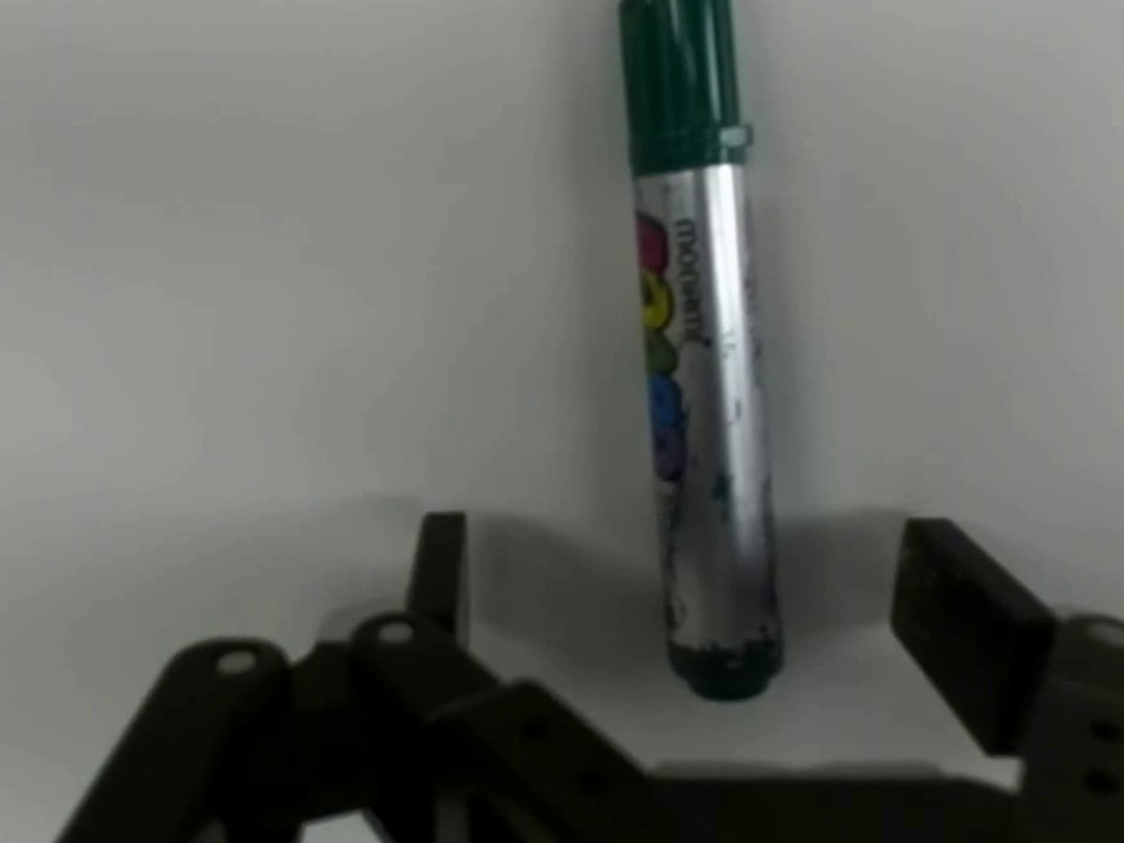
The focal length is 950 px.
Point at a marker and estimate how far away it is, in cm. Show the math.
Pixel: (711, 366)
Endpoints: (644, 340), (760, 332)
Apparent span = sqrt((760 - 644)^2 + (340 - 332)^2) = 116 px
Actual span ≈ 1.8 cm
Depth = focal length * actual span / apparent span = 950 * 1.8 / 116 = 14.7 cm
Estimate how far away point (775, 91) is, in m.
0.150
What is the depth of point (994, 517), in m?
0.165
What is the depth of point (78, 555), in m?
0.179
